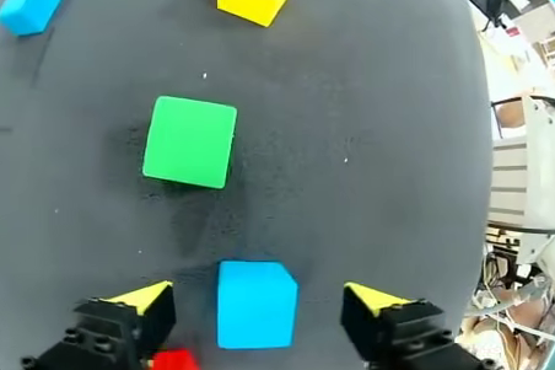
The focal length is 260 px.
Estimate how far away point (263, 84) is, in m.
0.119
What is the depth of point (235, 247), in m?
0.119
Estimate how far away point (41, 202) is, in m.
0.104
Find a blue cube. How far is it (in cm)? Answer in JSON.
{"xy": [258, 290], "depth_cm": 9.0}
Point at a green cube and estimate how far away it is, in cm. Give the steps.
Position in the image: (192, 133)
Endpoints: (182, 183), (196, 101)
Apparent size = sqrt((196 - 182)^2 + (183 - 101)^2) = 83 px
True size ≈ 2.9 cm
Distance = focal length * true size / apparent size = 260 * 2.9 / 83 = 9.1 cm
